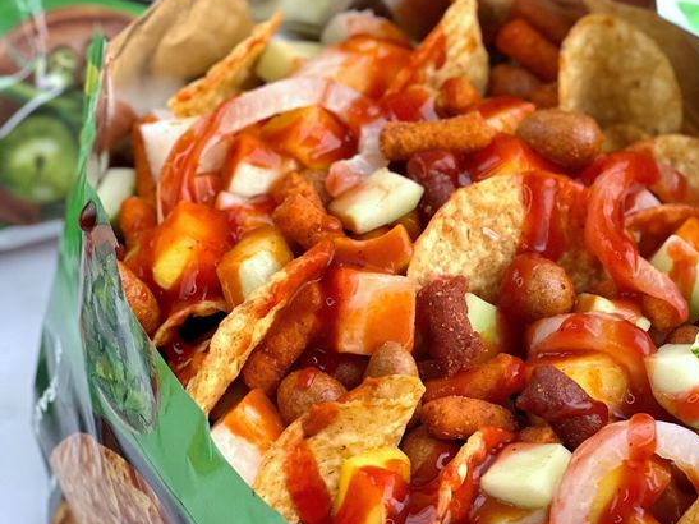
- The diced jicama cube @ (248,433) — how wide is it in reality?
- 0.019 metres
